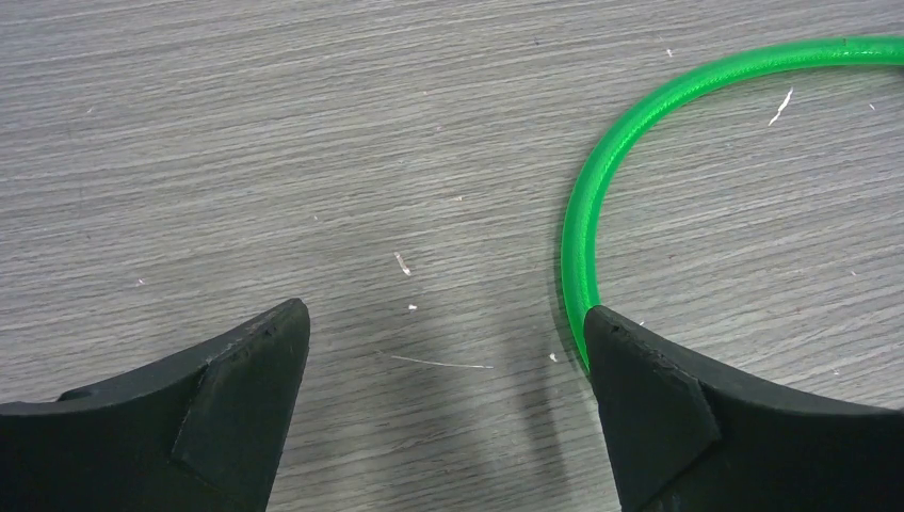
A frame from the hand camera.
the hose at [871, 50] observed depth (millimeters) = 206
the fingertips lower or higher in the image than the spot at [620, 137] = lower
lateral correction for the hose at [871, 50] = right
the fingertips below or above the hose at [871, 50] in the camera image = below
